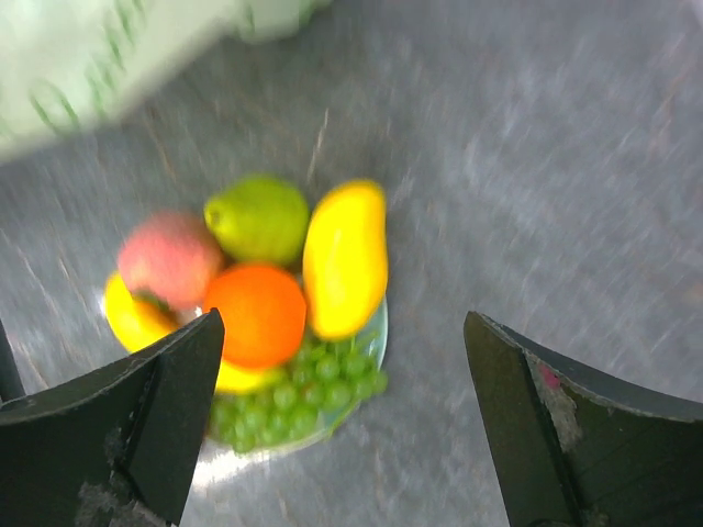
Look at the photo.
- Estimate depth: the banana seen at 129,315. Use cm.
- 32 cm
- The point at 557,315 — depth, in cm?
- 37 cm
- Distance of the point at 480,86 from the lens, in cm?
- 40 cm
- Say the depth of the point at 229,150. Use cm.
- 39 cm
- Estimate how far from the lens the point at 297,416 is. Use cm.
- 30 cm
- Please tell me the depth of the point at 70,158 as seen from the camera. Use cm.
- 38 cm
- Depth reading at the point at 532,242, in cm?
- 38 cm
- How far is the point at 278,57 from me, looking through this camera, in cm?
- 40 cm
